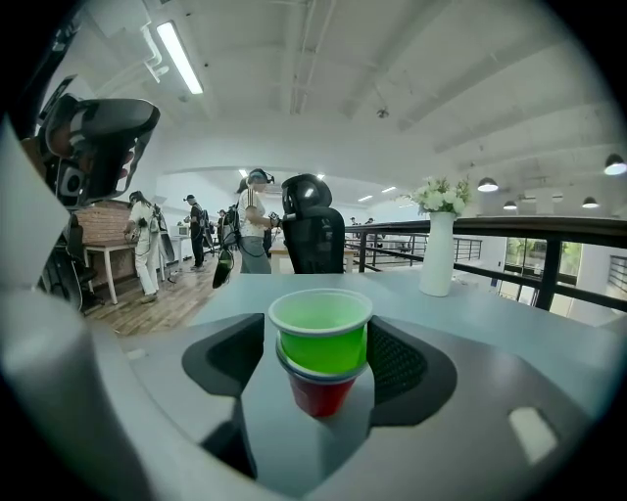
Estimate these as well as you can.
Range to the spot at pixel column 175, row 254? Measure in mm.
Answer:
approximately 3126 mm
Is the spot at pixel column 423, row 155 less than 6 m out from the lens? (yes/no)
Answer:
yes
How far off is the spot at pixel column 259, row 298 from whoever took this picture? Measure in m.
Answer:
approximately 0.349 m
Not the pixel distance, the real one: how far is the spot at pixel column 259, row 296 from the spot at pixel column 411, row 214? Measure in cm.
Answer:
approximately 573.3 cm
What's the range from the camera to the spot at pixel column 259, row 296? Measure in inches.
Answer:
approximately 14.4 in
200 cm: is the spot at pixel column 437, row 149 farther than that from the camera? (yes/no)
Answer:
yes
